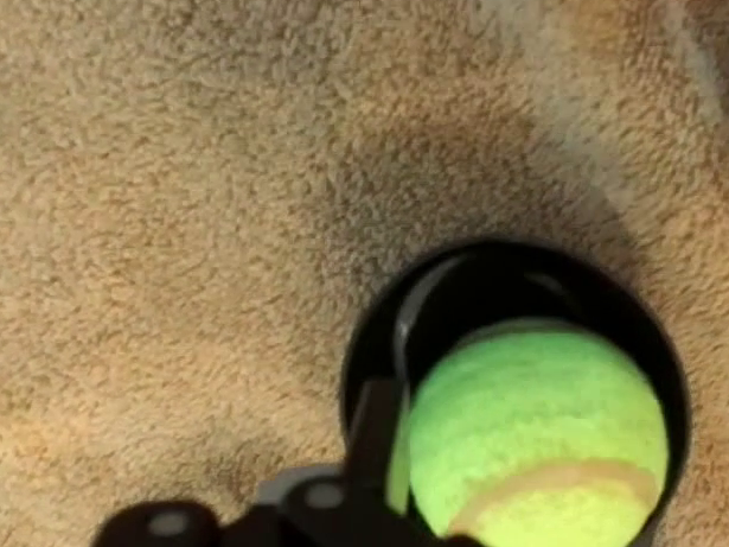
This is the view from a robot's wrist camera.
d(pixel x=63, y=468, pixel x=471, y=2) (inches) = 6.5
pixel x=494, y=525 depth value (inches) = 6.7
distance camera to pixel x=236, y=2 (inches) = 8.4
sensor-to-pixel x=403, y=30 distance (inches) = 8.4
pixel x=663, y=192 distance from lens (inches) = 8.6
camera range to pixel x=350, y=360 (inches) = 8.2
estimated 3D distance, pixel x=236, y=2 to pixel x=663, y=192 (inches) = 4.5
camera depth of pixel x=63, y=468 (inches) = 9.8
